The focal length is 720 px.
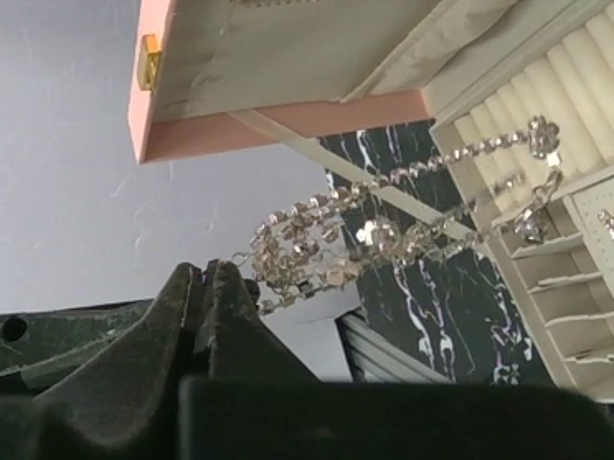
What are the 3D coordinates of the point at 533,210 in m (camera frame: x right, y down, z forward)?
(0.114, -0.011, 0.374)

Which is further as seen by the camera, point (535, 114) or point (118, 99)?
point (118, 99)

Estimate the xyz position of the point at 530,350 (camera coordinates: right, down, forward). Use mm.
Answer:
(167, 90, 562)

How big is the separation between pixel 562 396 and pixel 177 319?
0.257 feet

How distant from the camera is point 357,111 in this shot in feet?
1.30

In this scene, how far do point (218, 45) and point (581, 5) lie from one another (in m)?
0.14

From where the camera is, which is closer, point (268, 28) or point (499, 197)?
point (268, 28)

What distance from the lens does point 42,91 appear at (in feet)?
2.24

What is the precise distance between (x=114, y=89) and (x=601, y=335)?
52.3 centimetres

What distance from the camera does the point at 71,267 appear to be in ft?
2.40

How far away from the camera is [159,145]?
1.168 feet

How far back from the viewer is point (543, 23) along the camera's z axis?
0.32m

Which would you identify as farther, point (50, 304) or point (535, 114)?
point (50, 304)

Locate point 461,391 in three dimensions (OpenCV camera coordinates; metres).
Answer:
(0.007, 0.008, 0.035)

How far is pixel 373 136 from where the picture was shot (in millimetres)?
648

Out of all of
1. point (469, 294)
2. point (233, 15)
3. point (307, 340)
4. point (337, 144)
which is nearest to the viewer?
point (233, 15)

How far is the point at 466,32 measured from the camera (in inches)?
12.20

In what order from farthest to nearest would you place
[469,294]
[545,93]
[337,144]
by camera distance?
1. [337,144]
2. [469,294]
3. [545,93]

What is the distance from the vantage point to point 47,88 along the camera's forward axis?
2.247 feet

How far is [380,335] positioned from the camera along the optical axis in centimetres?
81.6

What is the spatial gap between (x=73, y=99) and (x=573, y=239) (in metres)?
0.52

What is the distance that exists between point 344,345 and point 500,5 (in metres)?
0.66

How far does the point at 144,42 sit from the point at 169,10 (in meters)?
0.03
